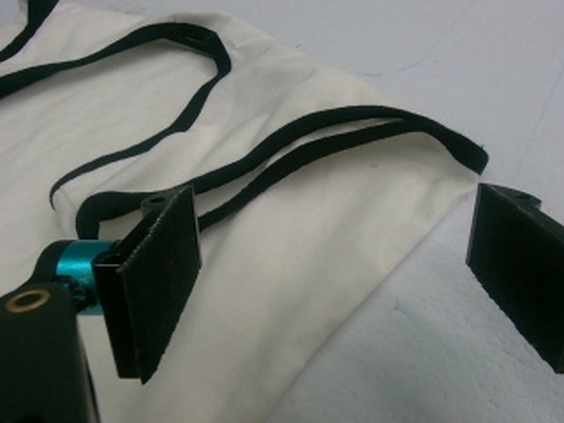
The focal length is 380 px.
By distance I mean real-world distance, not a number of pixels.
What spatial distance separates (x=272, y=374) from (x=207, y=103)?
14.0 centimetres

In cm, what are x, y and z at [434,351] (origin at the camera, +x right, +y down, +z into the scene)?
(4.6, 4.2, 11.3)

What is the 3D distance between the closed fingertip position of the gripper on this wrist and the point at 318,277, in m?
0.02

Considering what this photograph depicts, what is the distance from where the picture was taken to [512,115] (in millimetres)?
184

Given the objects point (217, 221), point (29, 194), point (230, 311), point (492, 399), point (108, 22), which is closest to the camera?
point (492, 399)

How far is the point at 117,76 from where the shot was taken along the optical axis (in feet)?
0.77

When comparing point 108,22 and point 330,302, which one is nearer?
point 330,302

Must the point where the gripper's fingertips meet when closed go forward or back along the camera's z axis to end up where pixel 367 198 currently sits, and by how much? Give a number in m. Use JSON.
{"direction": "forward", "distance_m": 0.041}

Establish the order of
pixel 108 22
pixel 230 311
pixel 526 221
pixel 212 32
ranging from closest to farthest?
1. pixel 526 221
2. pixel 230 311
3. pixel 212 32
4. pixel 108 22

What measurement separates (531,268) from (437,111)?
13.4cm

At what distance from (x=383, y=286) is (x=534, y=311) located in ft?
0.19

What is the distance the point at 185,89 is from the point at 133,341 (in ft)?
0.59

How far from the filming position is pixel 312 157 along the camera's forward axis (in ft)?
0.53

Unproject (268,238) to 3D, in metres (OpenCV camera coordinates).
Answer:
(-0.005, 0.010, 0.141)

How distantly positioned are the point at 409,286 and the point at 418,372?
29 millimetres

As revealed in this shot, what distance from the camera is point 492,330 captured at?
0.379 feet

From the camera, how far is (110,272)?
6.6 centimetres

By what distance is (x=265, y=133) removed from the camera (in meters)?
0.17

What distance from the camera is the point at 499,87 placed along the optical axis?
0.20 meters

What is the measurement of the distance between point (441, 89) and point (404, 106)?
2.8 centimetres

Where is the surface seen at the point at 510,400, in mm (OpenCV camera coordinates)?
(63, 52, 102)

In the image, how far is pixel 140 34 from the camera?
0.25 m

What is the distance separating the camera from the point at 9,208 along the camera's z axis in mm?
165

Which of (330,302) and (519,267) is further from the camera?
(330,302)

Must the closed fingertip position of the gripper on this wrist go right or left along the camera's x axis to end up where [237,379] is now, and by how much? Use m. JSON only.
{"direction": "left", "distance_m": 0.026}

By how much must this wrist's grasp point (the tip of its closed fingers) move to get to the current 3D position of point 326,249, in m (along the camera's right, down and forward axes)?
(0.003, 0.007, 0.025)
